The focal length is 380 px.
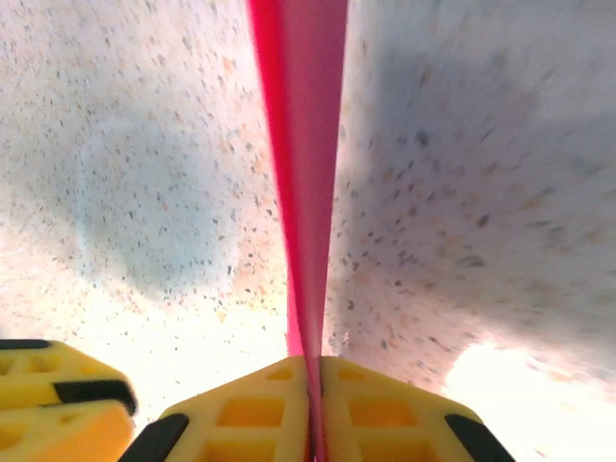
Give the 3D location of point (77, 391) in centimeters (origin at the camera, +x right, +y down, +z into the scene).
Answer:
(-7.4, 5.0, 12.0)

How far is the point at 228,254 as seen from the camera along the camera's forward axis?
0.536 feet

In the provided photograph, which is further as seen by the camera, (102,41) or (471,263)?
(102,41)

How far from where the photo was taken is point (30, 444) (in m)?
0.095

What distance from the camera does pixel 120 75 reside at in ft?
0.600

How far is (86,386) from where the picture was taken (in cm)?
12.0

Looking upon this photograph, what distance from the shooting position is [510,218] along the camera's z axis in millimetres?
101

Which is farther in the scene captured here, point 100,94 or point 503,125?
point 100,94

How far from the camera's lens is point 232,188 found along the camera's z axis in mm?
155

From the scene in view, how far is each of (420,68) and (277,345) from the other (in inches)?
4.51

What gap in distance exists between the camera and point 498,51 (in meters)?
0.096

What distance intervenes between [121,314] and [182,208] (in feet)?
0.303

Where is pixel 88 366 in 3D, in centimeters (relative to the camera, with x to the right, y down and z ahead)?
(-7.5, 4.5, 12.7)

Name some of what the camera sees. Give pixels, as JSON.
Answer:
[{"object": "paper", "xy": [305, 144]}]

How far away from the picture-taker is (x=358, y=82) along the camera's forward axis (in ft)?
0.386

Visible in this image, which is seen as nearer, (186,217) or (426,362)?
(426,362)

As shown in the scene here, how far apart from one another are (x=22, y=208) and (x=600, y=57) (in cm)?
33.6

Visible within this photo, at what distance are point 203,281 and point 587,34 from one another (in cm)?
15.9
